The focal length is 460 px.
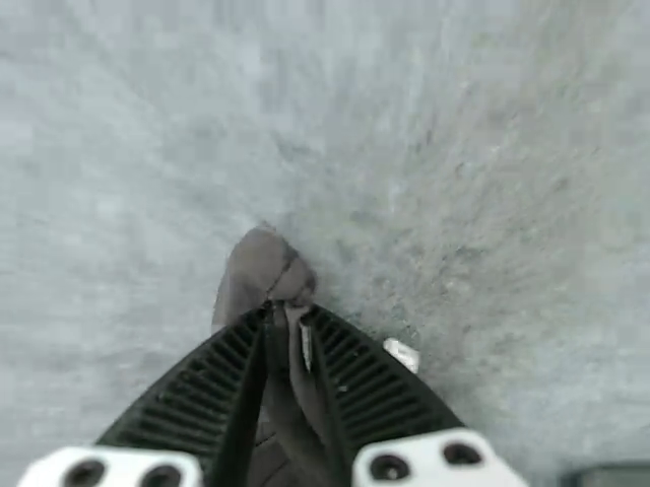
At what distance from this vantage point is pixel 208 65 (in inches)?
4.80

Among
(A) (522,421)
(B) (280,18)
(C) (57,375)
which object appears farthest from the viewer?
(A) (522,421)

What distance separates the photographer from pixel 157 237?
13.4 cm

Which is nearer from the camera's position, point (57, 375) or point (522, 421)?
point (57, 375)

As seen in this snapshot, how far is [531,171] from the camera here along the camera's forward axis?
0.479 feet

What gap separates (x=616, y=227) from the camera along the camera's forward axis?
0.158 metres

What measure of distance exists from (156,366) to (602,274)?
155 millimetres

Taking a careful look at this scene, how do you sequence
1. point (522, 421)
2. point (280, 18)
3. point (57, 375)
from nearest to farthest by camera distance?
point (280, 18), point (57, 375), point (522, 421)

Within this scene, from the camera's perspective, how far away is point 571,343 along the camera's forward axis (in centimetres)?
17.0

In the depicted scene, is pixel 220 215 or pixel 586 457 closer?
pixel 220 215

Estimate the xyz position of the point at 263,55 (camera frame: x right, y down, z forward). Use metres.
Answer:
(-0.014, -0.049, 0.123)

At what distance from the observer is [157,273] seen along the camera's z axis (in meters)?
0.137

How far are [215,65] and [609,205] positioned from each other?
0.436 ft

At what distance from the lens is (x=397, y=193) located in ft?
0.464

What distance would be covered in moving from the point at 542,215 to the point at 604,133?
31 mm

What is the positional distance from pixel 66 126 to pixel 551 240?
15.1 centimetres

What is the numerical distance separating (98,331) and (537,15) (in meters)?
0.157

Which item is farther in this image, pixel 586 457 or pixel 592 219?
pixel 586 457

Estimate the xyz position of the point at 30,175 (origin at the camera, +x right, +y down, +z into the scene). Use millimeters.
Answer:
(-76, -17, 124)

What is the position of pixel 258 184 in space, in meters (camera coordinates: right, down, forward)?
(-0.016, -0.016, 0.134)

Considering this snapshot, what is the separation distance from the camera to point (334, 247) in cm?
14.4

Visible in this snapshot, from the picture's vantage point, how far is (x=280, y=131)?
13.0 cm

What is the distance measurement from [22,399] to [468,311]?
0.146m
